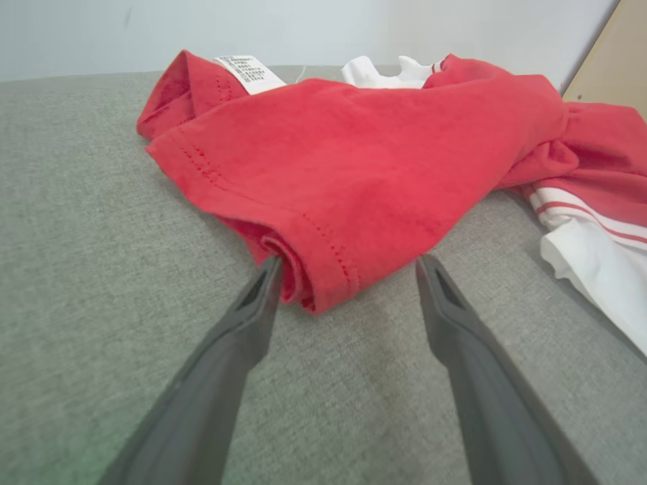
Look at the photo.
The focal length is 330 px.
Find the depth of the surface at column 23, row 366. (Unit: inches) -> ~3.3 inches
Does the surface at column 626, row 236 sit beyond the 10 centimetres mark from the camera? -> Yes
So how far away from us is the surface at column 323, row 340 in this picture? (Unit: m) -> ~0.108 metres
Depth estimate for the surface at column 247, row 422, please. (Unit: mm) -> ~88 millimetres
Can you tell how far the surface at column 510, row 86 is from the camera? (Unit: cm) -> ~18.4 centimetres
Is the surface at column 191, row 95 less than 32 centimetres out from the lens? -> Yes
